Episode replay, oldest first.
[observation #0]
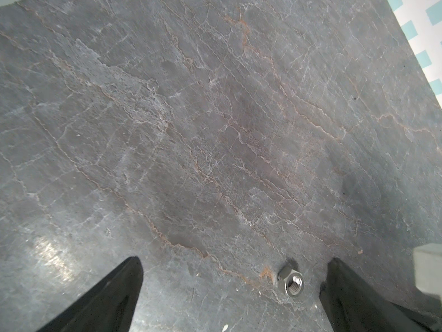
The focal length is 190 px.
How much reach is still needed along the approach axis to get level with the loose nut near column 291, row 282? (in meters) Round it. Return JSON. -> {"result_m": 0.06}
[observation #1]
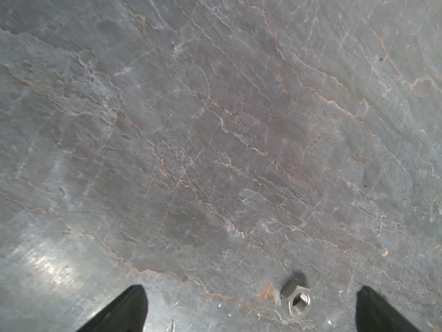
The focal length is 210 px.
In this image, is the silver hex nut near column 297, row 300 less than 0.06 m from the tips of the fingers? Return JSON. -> {"result": false}
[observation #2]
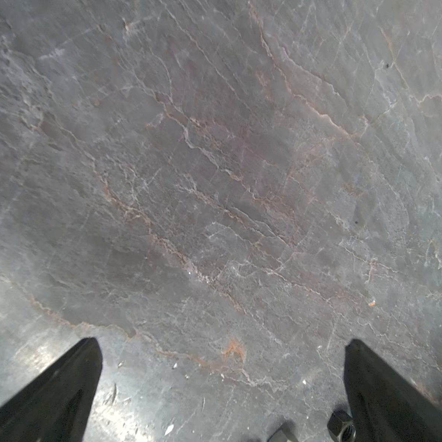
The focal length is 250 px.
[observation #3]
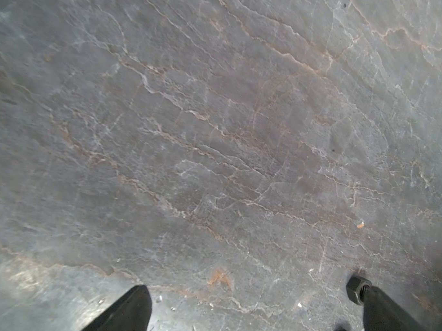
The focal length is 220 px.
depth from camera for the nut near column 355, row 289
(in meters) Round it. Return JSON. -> {"result_m": 0.19}
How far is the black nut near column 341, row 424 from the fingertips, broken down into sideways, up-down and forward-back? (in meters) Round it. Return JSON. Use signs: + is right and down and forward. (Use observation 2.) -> {"right_m": 0.10, "down_m": 0.15, "forward_m": 0.05}
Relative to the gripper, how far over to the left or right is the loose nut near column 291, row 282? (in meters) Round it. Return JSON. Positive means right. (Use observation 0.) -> {"right_m": 0.06}
